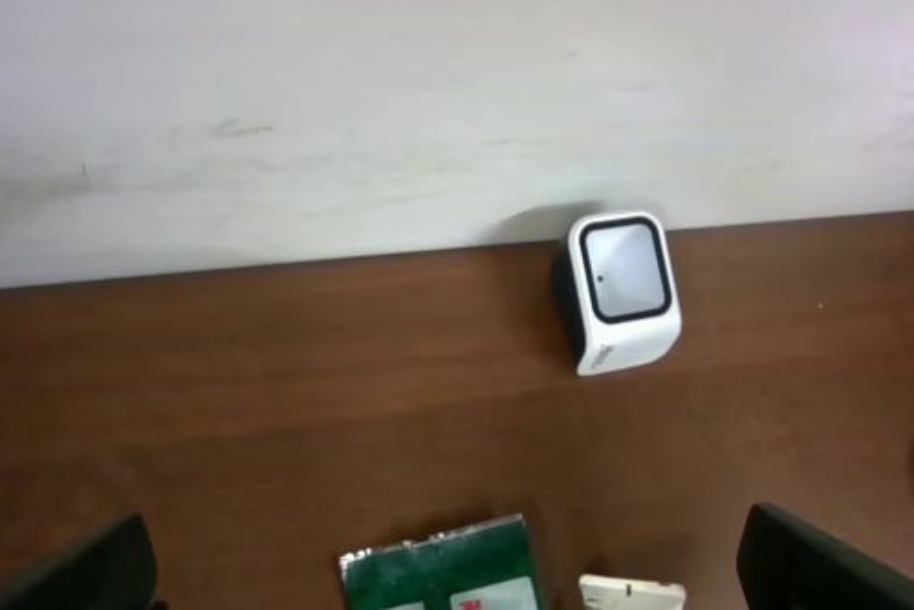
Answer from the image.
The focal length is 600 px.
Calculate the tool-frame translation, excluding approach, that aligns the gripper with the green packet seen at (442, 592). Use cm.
left 0.8 cm, then down 29.2 cm
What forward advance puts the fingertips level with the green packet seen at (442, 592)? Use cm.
~23.7 cm
